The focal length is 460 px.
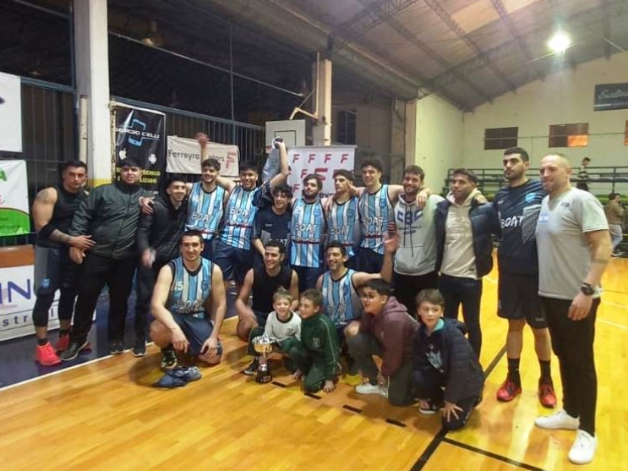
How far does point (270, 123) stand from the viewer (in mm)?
7328

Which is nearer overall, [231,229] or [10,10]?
[231,229]

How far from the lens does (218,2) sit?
6.20 metres

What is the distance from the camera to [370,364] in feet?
10.6

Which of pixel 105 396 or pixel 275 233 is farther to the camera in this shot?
pixel 275 233

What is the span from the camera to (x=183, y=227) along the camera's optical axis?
13.6 feet

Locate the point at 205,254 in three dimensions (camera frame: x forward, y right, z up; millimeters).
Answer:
(4276, -1001, -172)

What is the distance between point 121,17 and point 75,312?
21.1 feet

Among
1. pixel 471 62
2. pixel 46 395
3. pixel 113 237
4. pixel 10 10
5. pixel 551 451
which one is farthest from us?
pixel 471 62

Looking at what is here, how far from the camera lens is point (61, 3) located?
7.45m

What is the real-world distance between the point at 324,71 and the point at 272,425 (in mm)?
7765

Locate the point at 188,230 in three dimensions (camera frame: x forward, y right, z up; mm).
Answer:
(4155, -1131, 45)

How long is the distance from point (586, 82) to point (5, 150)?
53.9 feet

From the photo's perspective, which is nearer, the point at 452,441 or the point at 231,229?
the point at 452,441

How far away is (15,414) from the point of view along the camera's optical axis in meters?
2.79

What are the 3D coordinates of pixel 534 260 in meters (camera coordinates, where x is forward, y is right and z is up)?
(2.83, 1.37, -0.15)

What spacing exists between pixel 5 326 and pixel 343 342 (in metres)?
3.02

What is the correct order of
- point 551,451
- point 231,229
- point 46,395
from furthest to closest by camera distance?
1. point 231,229
2. point 46,395
3. point 551,451

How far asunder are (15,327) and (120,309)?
1131 millimetres

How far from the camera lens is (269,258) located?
12.2 ft

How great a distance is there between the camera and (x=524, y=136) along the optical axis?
16.1 metres

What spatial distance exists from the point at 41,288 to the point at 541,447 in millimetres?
3682

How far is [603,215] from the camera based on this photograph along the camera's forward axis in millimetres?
2267
